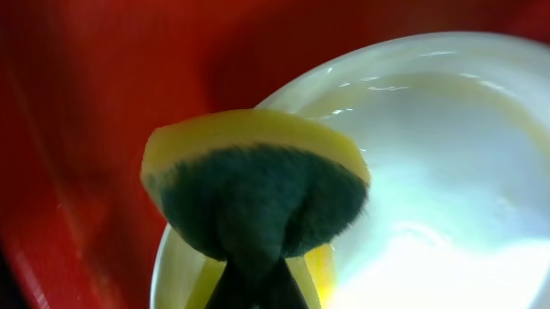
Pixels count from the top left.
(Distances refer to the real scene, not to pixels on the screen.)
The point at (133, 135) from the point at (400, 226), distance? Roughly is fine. The vector from the point at (133, 135) to the point at (400, 226) has a length of 106 millimeters.
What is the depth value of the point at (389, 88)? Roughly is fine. From where the picture was taken, the point at (389, 88) is about 120 millimeters away.
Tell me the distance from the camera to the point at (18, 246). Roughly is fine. The distance from the camera to the point at (18, 246) comes out to 113 millimeters.
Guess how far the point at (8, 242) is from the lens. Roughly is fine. The camera is separated from the point at (8, 242) by 112 millimeters.
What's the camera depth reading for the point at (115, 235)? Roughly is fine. The depth of the point at (115, 235) is 119 millimeters.
